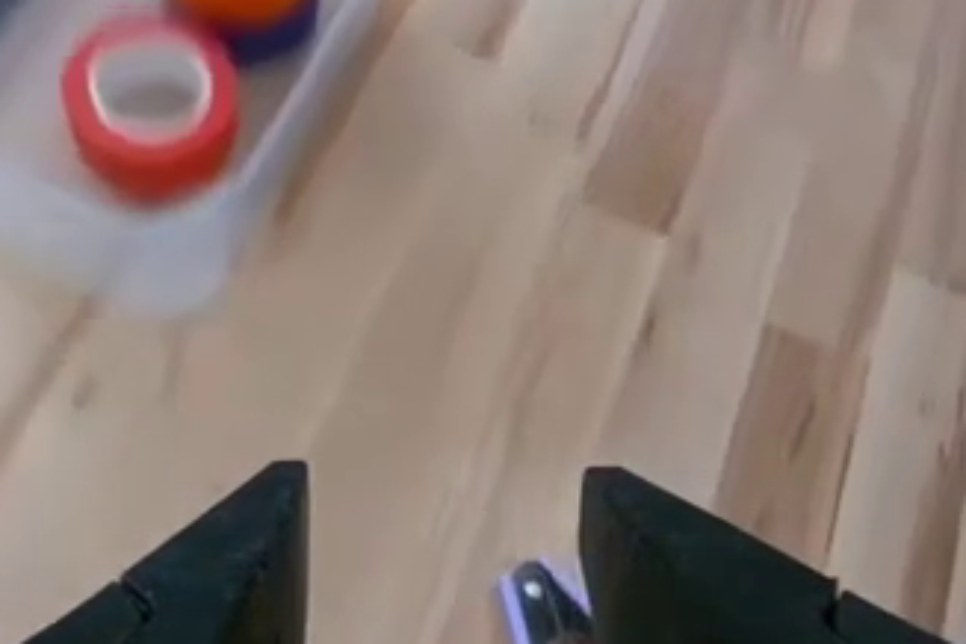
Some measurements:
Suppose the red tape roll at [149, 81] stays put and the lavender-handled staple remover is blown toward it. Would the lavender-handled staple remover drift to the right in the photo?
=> no
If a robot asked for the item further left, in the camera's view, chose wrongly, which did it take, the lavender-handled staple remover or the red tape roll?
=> the lavender-handled staple remover
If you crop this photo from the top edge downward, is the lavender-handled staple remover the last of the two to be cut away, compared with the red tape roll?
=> yes
